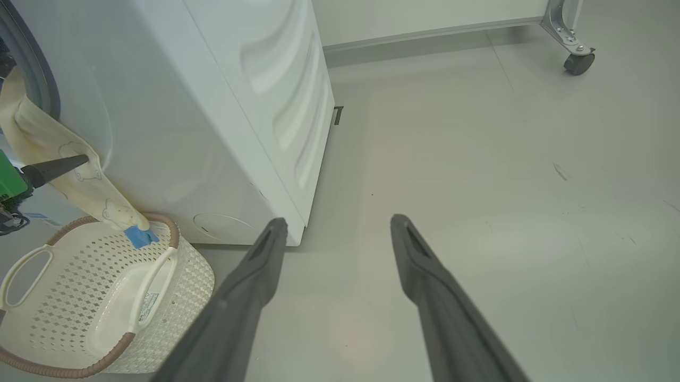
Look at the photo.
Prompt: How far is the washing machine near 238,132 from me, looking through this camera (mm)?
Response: 296 millimeters

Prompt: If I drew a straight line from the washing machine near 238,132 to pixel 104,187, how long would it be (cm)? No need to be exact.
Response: 24 centimeters

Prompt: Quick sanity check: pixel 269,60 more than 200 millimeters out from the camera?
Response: yes

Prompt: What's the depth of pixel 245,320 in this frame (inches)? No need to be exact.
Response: 3 inches

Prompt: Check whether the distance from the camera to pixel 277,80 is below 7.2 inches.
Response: no

